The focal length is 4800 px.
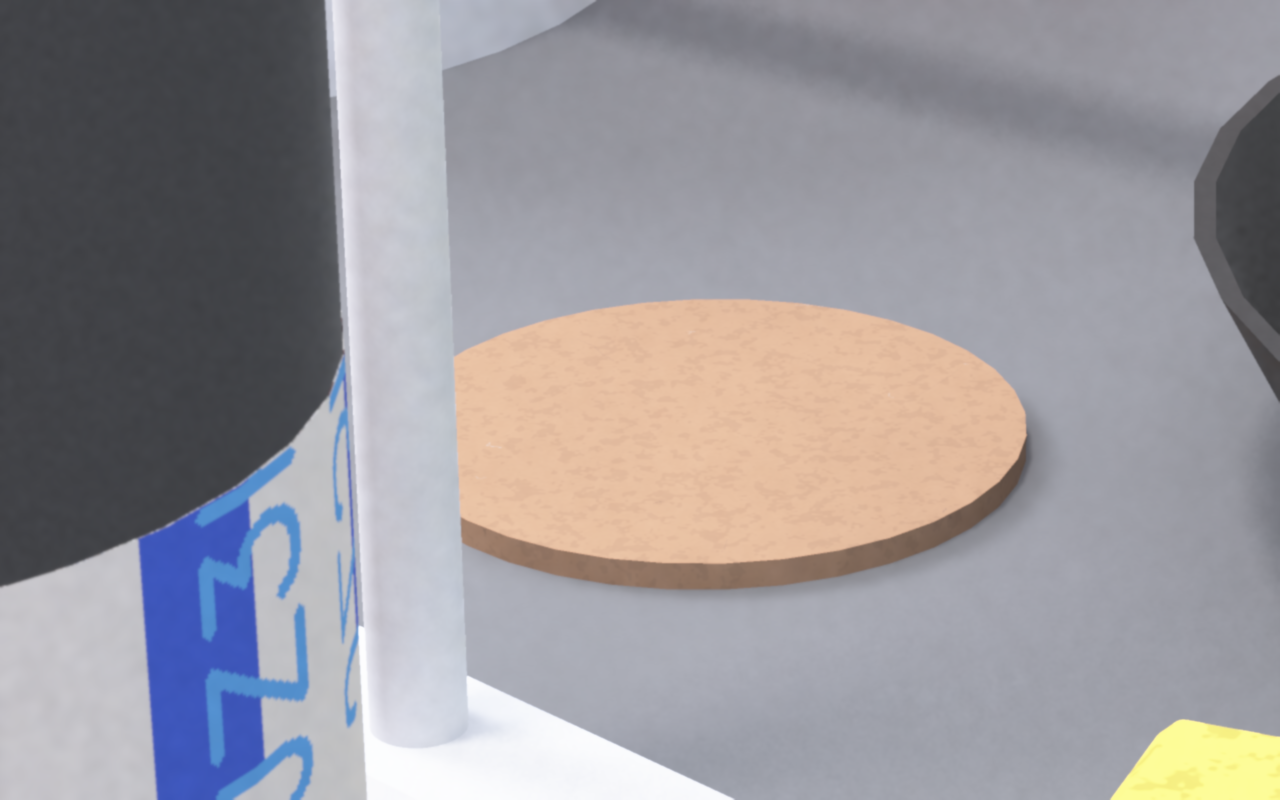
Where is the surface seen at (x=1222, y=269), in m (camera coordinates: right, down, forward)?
(0.077, -0.017, 0.639)

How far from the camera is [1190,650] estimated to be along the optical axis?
2.088 ft

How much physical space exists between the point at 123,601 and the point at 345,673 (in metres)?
0.03

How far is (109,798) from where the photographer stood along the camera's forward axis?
0.32 m

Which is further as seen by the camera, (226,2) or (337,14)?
(337,14)

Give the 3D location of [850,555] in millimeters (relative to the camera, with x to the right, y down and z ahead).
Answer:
(29, 21, 658)

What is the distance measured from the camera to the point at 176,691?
0.33 metres

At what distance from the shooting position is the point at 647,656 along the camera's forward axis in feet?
2.09

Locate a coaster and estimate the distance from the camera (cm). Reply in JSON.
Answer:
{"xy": [727, 443], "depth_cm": 68.9}

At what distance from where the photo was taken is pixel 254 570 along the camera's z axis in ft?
1.08

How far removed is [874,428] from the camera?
69.3 centimetres

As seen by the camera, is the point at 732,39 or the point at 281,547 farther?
the point at 732,39

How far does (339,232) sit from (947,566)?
0.15 m

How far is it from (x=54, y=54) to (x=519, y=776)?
0.29m

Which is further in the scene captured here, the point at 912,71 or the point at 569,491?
the point at 912,71

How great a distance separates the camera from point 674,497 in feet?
2.21

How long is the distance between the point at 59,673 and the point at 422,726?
27.4 cm

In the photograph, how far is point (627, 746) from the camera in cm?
61.5
